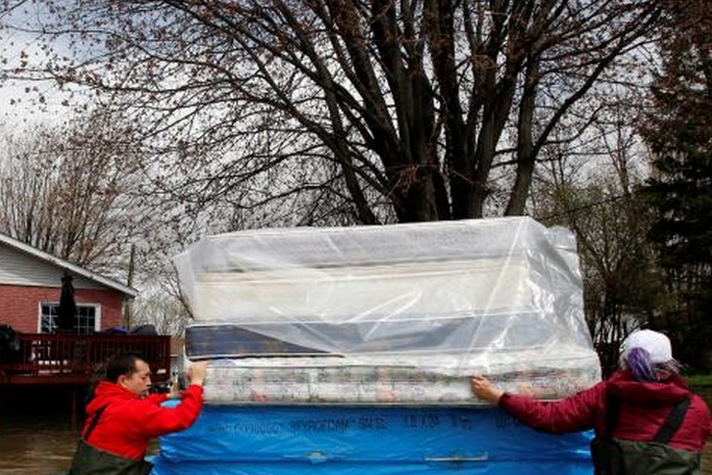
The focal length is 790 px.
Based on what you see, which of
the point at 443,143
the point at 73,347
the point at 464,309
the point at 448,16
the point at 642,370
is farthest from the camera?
the point at 73,347

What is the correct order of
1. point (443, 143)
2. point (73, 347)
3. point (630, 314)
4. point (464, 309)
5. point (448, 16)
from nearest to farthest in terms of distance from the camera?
point (464, 309) → point (448, 16) → point (443, 143) → point (73, 347) → point (630, 314)

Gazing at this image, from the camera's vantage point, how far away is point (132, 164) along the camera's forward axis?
12003 mm

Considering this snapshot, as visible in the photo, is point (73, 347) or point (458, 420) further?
point (73, 347)

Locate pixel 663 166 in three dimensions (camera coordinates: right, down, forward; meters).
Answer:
(10.94, -2.55, 30.01)

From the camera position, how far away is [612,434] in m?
5.16

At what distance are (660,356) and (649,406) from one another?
32cm

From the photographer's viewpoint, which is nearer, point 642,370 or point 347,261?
point 642,370

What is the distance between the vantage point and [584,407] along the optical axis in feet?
17.3

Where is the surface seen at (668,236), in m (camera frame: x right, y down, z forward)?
(11.51, -0.02, 31.04)

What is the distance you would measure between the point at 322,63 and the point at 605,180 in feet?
83.6

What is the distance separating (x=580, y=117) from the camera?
44.3 ft

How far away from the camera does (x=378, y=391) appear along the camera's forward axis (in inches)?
226

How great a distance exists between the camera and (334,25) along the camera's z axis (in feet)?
35.7

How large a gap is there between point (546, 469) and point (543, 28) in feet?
21.7

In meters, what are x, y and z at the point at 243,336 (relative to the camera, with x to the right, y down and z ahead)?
(-0.88, 0.77, 6.10)

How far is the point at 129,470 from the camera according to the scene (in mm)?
5607

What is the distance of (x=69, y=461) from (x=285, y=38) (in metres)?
6.27

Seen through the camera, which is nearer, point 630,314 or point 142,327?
point 142,327

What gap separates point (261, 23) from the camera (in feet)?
36.2

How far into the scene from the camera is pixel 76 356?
17.8 meters

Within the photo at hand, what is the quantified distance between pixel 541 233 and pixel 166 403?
3.23 m

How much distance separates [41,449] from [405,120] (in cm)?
719
